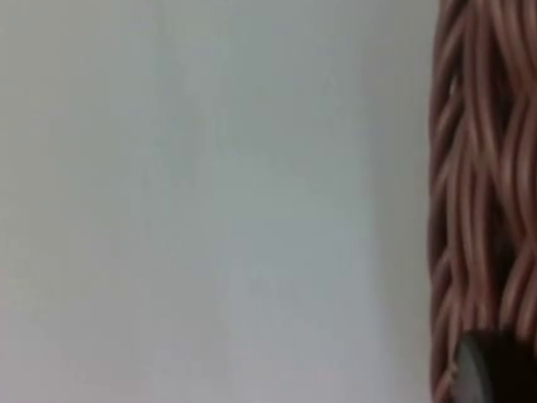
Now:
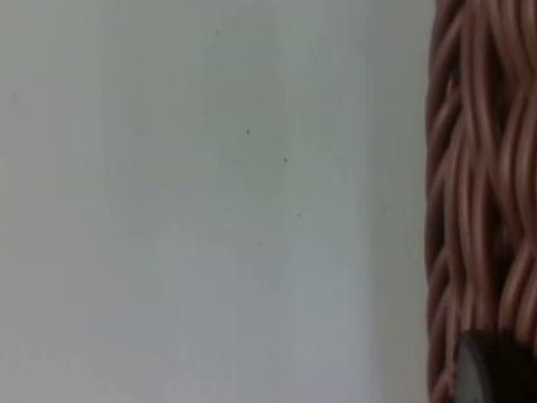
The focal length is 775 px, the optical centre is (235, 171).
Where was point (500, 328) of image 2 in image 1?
on the gripper
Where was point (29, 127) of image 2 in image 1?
[66, 351]
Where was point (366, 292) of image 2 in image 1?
out of view
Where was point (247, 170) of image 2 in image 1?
[262, 348]
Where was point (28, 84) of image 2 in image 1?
[60, 315]
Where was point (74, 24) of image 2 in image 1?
[93, 257]
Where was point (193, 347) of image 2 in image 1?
out of view
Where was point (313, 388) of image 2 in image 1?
out of view
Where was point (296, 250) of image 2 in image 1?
out of view
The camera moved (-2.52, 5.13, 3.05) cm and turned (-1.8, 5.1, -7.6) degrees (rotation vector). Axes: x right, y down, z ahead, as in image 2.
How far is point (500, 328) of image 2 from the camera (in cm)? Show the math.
Same point in image 1: it moves with the camera, so can't triangulate
Estimated depth ≈ 14.0 cm
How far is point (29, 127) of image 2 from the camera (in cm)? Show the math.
Same point in image 1: (66, 351)
Lens distortion: small
Corrected for the turn = (66, 351) rotated by (1.8, -5.1, 7.6) degrees = (-28, 301)
Shift in y = 301 − 127 = 174 px
Pixels from centre = 301 − 171 = 130 px
Depth = (focal length × move down − pixels from centre × move ahead) / shift = (775 × 5.13 − 130 × 3.05) / 174 = (3975.75 − 396.5) / 174 = 3579.25 / 174 = 20.6 cm
